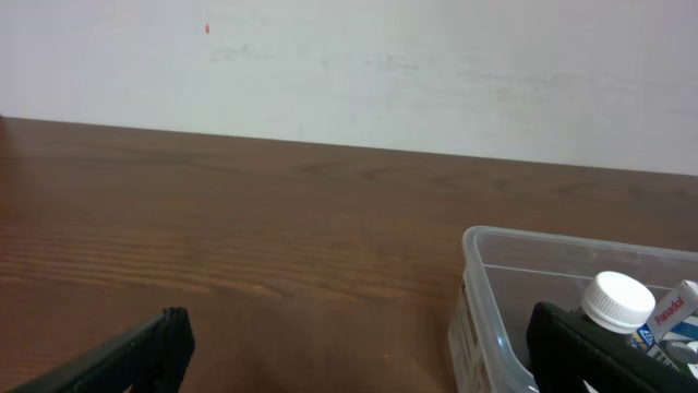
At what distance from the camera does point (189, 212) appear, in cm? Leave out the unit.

41.1

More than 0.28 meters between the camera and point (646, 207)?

Yep

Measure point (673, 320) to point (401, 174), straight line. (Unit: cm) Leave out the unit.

35.3

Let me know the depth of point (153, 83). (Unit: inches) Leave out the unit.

22.0

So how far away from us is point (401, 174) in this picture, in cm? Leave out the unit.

54.7

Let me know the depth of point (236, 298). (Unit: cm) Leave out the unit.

31.0

